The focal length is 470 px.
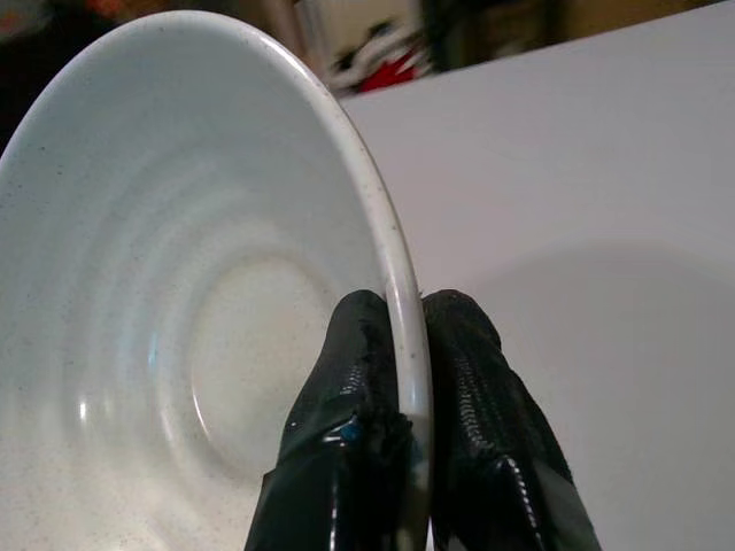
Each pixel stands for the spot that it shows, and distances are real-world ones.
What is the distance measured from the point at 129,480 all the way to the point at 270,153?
0.114 meters

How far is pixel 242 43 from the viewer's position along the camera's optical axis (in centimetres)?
9.0

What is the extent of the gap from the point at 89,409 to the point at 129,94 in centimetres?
10.3

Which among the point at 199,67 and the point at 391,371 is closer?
the point at 391,371

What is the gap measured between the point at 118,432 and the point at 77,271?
0.055 meters

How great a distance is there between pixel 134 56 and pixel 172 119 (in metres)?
0.018

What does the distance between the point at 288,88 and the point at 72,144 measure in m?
0.092

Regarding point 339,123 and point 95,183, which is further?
point 95,183

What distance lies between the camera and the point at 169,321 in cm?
15.4

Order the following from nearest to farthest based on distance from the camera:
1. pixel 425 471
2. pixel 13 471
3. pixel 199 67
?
pixel 425 471, pixel 199 67, pixel 13 471

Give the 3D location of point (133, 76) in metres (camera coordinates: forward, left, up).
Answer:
(0.121, 0.062, 0.051)

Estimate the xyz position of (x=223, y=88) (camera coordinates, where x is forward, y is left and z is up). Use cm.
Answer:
(11.0, 3.5, 4.3)

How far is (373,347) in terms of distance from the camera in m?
0.070

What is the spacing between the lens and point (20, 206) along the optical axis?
145mm

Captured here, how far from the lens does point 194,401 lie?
0.489ft

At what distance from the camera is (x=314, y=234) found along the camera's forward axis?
0.121 metres

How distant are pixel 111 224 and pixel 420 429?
132mm

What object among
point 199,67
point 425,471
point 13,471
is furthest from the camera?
point 13,471

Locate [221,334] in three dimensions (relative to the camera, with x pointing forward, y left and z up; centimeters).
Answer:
(14.6, 4.7, -2.0)

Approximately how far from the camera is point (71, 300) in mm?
157

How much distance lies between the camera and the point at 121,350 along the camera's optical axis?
157mm

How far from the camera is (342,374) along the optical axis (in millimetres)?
66

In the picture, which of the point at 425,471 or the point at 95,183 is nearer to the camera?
the point at 425,471
